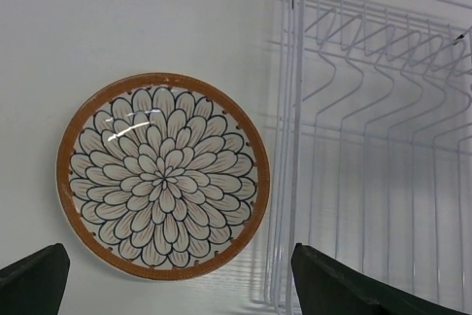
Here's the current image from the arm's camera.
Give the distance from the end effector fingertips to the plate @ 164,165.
10 inches from the fingertips.
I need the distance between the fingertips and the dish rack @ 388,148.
16 inches away.
